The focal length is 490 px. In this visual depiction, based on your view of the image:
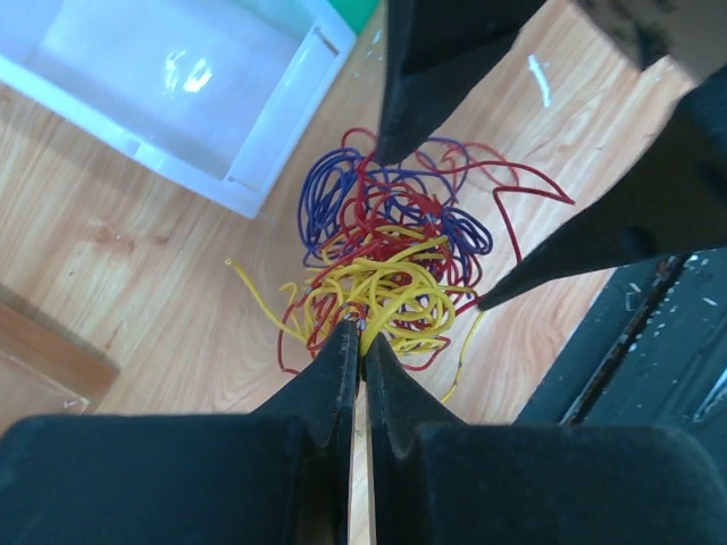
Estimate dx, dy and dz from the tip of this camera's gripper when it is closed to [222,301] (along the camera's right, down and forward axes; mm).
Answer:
(-90, -2, 164)

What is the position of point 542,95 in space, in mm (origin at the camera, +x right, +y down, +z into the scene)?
(114, -113, 312)

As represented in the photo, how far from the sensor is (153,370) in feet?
1.029

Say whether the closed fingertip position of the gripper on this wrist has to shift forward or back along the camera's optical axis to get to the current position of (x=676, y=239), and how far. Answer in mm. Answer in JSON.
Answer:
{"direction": "back", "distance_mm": 62}

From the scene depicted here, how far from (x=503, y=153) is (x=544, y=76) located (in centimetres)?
5.5

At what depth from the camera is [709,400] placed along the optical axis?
1.066 ft

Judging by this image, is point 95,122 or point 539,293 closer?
point 95,122

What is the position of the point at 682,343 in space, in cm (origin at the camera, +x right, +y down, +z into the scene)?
(21.4, 4.8, 32.6)

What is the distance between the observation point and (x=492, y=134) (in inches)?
12.30

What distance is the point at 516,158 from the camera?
1.030ft

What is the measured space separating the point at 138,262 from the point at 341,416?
10.51 inches

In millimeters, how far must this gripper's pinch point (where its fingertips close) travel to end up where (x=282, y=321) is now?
172

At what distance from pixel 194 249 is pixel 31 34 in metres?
0.156

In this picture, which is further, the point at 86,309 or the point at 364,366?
the point at 86,309

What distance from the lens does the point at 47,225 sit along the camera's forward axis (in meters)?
0.306

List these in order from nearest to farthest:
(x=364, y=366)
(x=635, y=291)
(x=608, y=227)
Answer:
1. (x=608, y=227)
2. (x=364, y=366)
3. (x=635, y=291)

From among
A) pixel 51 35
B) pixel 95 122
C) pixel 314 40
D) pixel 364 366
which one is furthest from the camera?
pixel 51 35

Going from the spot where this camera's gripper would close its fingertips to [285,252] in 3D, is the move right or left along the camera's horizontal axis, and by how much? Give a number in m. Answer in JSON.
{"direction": "left", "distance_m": 0.049}

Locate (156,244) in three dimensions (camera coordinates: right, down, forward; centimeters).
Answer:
(-13.1, -1.8, 30.9)

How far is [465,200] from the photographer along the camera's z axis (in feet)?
1.032

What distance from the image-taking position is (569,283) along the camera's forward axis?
1.049 ft

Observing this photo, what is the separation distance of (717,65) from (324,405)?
90 mm

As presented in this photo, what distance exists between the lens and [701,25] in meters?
0.077

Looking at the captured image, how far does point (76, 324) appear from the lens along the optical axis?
310 mm

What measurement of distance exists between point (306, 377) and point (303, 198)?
0.215m

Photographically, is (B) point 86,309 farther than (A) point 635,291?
No

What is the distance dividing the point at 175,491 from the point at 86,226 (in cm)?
32.2
